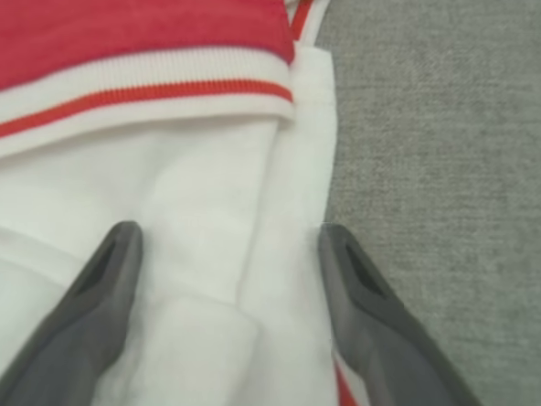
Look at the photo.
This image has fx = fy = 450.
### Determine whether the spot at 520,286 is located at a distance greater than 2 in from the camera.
yes

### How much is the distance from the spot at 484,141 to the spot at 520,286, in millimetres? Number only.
34

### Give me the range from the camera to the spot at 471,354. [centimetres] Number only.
8.9

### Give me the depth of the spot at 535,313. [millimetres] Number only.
92

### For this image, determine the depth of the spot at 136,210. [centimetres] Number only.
10.8

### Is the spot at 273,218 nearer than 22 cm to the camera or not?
yes

